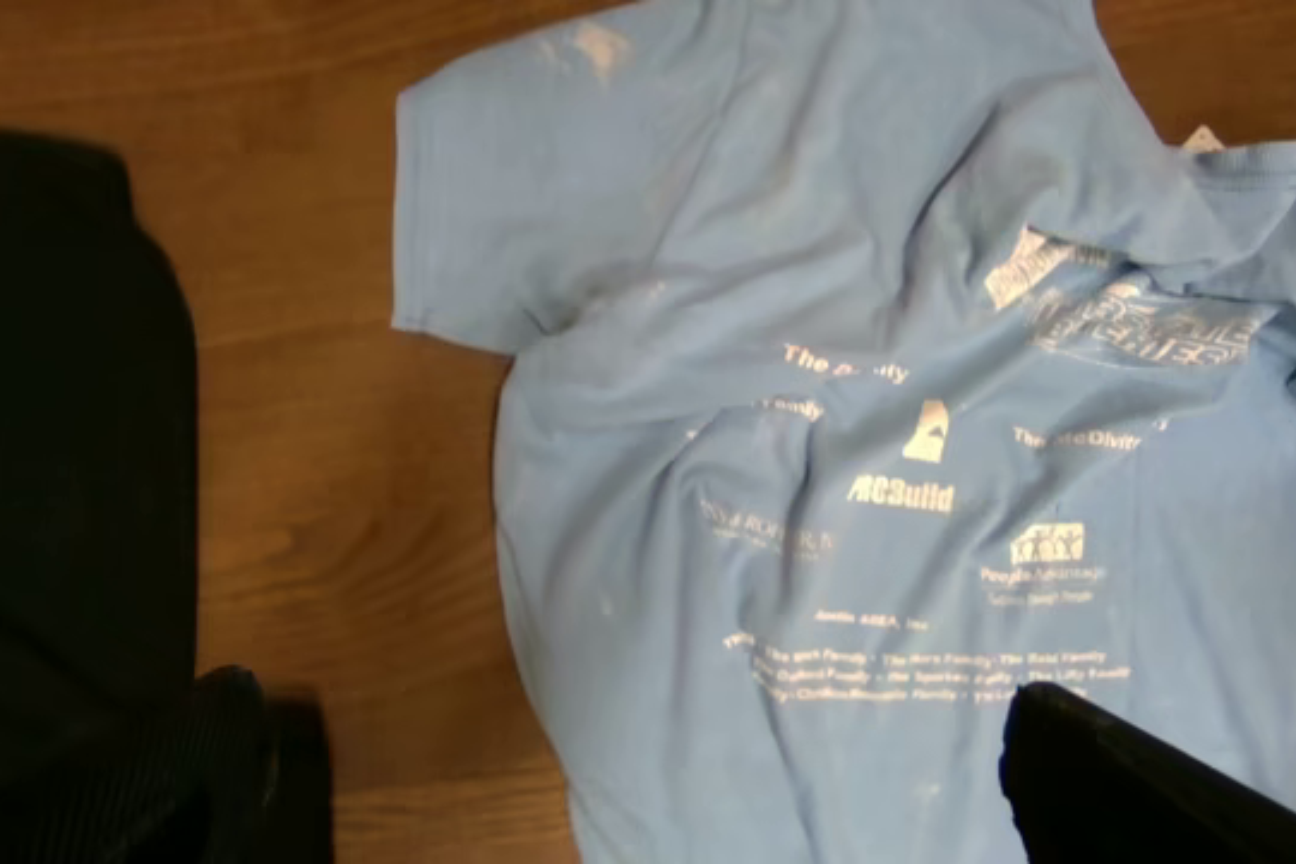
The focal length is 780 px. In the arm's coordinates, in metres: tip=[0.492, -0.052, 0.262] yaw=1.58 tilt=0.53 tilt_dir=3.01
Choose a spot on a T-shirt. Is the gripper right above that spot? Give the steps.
T-shirt: pixel (942, 339)
Where the gripper would land: (588, 543)
Gap right in the image ≈ 0.170 m
Gap up in the image ≈ 0.098 m
Image right, in the arm's axes = (cos(yaw), sin(yaw)) = (cos(1.58), sin(1.58)) = (-0.009, 1.000)
Image up, in the arm's axes = (-sin(yaw), cos(yaw)) = (-1.000, -0.009)
Move = gap right × image right + gap up × image up = 0.170 × (-0.009, 1.000) + 0.098 × (-1.000, -0.009) = (-0.100, 0.169) m
New position = tip + move = (0.492, -0.052) + (-0.100, 0.169) = (0.392, 0.117) m
Length of the move = √((-0.100)² + 0.169²) = 0.196 m
Lined up (within 0.02 m)? 0.196 ≥ 0.02, so no
